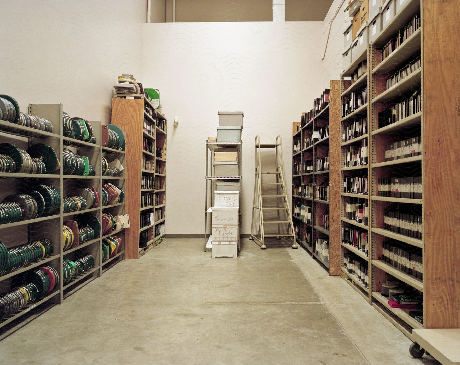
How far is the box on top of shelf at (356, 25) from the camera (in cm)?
333.8
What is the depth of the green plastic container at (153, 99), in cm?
569.9
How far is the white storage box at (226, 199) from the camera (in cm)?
482.0
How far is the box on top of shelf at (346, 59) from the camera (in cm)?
352.7
